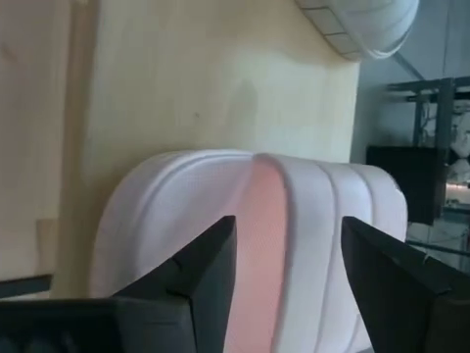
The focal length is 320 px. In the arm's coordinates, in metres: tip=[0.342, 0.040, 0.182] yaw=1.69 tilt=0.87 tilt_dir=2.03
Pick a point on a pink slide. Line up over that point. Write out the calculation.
Pink slide: at (250, 180)
Spot straight below the gripper: (297, 227)
Gap right in the picture: about 0.002 m
Gap up in the picture: about 0.014 m
Picture right, in the arm's axes = (cos(yaw), sin(yaw)) = (cos(1.69), sin(1.69)) = (-0.119, 0.993)
Picture up, in the arm's axes = (-sin(yaw), cos(yaw)) = (-0.993, -0.119)
Move = gap right * picture right + gap up * picture up = 0.002 * (-0.119, 0.993) + 0.014 * (-0.993, -0.119) = (-0.014, 0.000) m
Goal = tip + move = (0.342, 0.040) + (-0.014, 0.000) = (0.328, 0.040) m
Length of the move = sqrt((-0.014)^2 + 0.000^2) = 0.014 m
Lined up before moving (within 0.02 m)? 0.014 < 0.02, so yes
